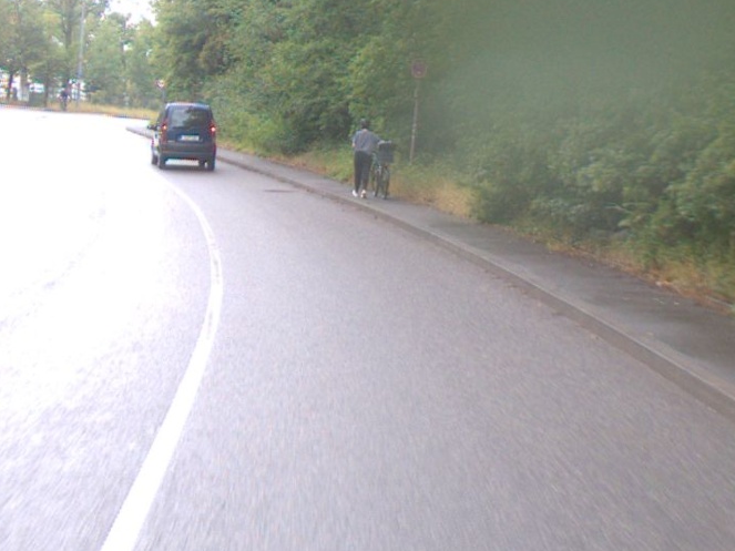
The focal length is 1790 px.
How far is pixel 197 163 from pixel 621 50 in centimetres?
3149

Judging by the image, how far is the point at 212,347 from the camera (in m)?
13.2

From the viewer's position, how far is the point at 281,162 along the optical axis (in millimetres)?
53364

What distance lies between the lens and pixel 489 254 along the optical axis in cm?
2134

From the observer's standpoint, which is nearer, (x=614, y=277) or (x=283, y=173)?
(x=614, y=277)

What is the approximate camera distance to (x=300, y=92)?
4998 centimetres

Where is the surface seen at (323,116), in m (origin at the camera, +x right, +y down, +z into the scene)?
(-1.23, -4.24, 50.15)

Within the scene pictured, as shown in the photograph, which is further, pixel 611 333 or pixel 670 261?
pixel 670 261

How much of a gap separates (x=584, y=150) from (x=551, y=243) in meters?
1.90

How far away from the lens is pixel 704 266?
17.9m

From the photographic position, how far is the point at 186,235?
26343 mm

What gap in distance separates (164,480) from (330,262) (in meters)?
13.2

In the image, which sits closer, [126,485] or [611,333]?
[126,485]

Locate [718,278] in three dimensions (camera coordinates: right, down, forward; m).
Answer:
(3.28, 0.03, 16.67)

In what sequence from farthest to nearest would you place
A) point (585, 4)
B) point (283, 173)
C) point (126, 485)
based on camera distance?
point (283, 173), point (585, 4), point (126, 485)

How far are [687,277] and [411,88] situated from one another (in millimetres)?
23669

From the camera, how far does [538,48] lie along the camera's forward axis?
75.7ft

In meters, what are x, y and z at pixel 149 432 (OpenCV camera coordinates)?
(-1.16, 0.79, 9.64)

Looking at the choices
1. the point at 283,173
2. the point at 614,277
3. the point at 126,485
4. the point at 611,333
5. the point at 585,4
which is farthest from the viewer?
the point at 283,173

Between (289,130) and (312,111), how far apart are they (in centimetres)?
388

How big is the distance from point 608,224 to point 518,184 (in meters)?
5.33

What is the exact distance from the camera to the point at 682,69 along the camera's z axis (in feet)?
54.3

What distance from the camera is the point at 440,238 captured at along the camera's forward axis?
25.4 metres
